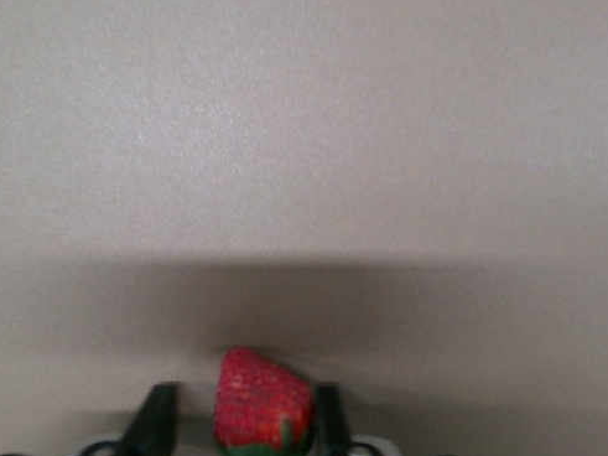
Work out how far the point at [147, 338] is from the camera's viewpoint. Measure in cm.
around 15.0 cm
I'm wondering how far the point at [104, 43] is from the point at [521, 214]. Measure in cm.
around 14.5 cm
Give me the depth of the point at [521, 214]. Measure in cm.
around 16.3 cm
